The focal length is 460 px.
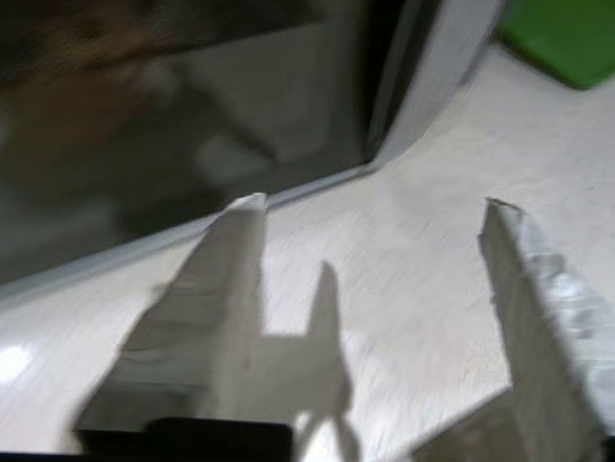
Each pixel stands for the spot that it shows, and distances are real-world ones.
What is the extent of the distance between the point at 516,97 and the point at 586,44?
12.7 centimetres

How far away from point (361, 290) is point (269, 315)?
0.063m

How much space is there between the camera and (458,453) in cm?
26.8

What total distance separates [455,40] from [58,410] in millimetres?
308

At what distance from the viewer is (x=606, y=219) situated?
0.364 meters

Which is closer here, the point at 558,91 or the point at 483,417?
the point at 483,417

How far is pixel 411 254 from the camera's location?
1.041 ft

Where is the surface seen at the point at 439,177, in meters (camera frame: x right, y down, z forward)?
(0.103, -0.041, 0.346)

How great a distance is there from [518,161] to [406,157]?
0.327ft

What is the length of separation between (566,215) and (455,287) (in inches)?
5.13

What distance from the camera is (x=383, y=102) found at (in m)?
0.287

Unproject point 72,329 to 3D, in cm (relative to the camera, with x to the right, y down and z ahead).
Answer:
(-14.2, 6.0, 28.1)

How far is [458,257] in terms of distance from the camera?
31.9cm

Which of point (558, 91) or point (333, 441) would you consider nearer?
point (333, 441)

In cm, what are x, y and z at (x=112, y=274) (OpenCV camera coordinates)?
(-12.4, 2.8, 29.6)

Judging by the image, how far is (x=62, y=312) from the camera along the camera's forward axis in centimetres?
28.5

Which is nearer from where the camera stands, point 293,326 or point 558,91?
point 293,326

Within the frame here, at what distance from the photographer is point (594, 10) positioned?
18.07 inches

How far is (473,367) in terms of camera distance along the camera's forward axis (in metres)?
0.288

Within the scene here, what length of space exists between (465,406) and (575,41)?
1.251 ft

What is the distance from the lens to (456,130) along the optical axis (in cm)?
36.7
